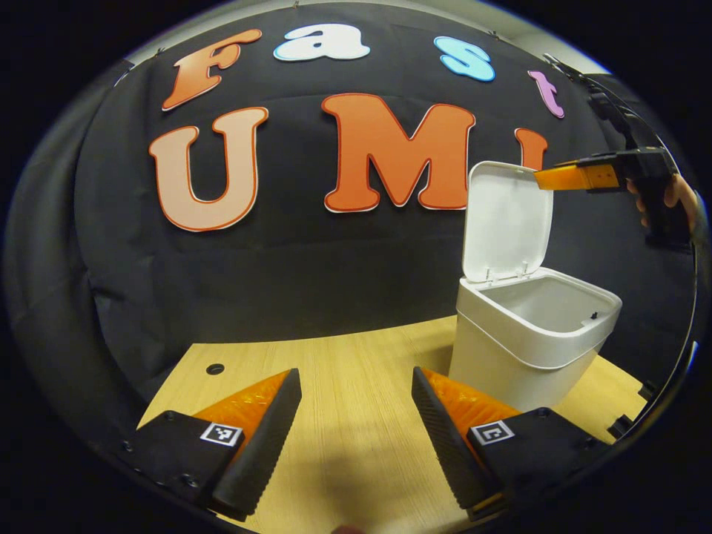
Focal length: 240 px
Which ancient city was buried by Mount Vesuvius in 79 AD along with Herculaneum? Pompeii was buried along with Herculaneum when Mount Vesuvius erupted.
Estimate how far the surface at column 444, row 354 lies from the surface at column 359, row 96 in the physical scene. 13.7 inches
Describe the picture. A fisheye view shows a white bin with its lid up on a light wooden table, a second hand-held gripper at the lid, and colorful letters on a black backdrop.
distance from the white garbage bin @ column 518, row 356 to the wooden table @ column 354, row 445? 6.2 inches
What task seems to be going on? A second hand-held gripper seems to be opening or closing the lid of a white bin.
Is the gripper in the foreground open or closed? The gripper in the foreground is open.
